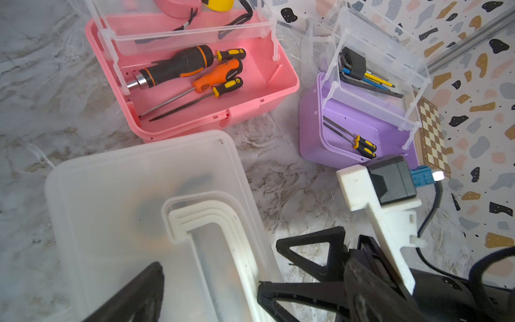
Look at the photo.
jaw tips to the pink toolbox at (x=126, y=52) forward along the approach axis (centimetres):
17.6
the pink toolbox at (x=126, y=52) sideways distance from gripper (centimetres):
left 14.5
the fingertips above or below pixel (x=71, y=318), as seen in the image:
above
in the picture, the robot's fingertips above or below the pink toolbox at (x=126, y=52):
below
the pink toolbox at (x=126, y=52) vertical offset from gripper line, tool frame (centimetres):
up 10.5
